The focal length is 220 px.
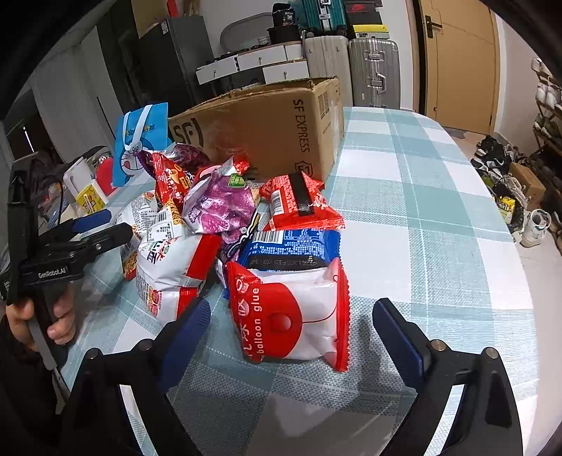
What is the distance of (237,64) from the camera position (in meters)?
1.441

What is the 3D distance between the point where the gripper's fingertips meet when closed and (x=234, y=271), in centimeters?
4.1

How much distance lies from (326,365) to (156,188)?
10.18 inches

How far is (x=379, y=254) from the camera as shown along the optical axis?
7.27 inches

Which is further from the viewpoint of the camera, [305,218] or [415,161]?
[415,161]

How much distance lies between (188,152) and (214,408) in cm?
28.5

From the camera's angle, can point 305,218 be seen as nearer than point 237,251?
No

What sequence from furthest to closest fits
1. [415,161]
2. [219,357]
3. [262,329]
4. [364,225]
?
1. [415,161]
2. [364,225]
3. [219,357]
4. [262,329]

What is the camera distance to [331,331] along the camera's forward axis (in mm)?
117

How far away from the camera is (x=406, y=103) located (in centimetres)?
179.6

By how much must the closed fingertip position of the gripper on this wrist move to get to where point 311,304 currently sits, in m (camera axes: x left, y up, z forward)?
(-0.010, 0.002, -0.013)

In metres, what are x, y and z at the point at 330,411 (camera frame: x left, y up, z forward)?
(-0.026, -0.112, 0.108)

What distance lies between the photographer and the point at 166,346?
6.7 centimetres

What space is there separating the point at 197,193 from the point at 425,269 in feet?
0.650

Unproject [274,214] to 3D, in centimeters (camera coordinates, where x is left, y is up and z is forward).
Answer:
(1.5, 2.6, 19.8)

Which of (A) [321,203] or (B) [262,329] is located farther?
(A) [321,203]

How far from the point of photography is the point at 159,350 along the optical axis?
0.209 ft

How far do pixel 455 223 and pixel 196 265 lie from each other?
26.0 cm

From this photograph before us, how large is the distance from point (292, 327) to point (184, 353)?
0.062 m

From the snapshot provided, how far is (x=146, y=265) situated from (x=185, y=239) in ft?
0.125

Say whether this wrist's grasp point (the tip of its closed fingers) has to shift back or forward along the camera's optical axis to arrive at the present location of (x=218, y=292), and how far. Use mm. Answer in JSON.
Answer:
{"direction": "forward", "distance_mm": 58}

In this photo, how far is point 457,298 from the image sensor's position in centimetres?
13.9

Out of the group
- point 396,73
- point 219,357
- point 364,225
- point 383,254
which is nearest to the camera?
point 219,357

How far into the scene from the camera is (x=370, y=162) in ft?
0.951

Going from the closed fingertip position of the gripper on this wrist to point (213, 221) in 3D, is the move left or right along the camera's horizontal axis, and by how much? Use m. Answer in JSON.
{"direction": "left", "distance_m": 0.056}

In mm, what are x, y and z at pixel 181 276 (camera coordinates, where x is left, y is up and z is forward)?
(80, -25, 143)

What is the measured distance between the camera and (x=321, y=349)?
11.9 centimetres
